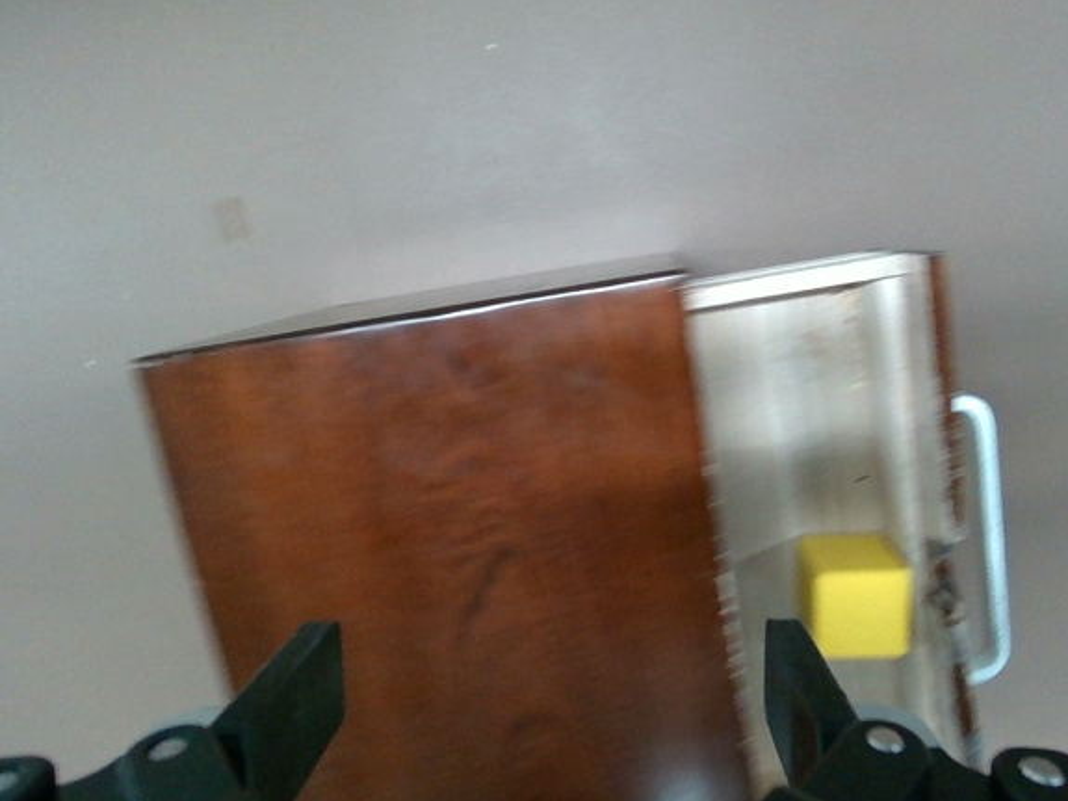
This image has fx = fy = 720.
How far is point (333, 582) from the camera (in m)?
0.344
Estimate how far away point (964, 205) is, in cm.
49.1
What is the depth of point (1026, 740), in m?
0.565
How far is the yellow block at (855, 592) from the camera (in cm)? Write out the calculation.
Real size ~ 6.5 cm
Endpoints: (855, 534), (855, 658)
Size in the image = 658 - 534 = 124 px
Distance from the camera = focal length * real size / size in the image = 720 * 6.5 / 124 = 37.7 cm
